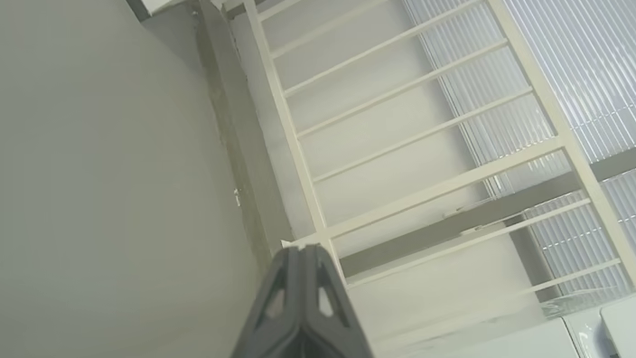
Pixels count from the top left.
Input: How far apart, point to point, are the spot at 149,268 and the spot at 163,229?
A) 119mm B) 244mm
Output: A) 119mm
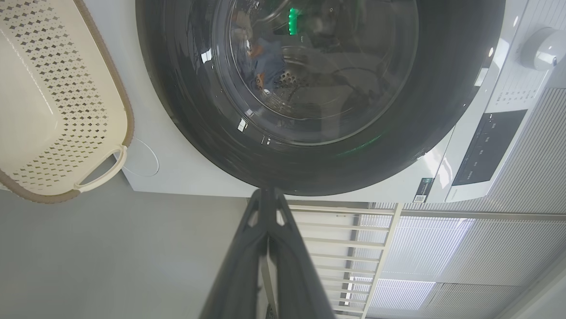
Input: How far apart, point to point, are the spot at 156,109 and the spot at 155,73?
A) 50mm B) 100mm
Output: B) 100mm
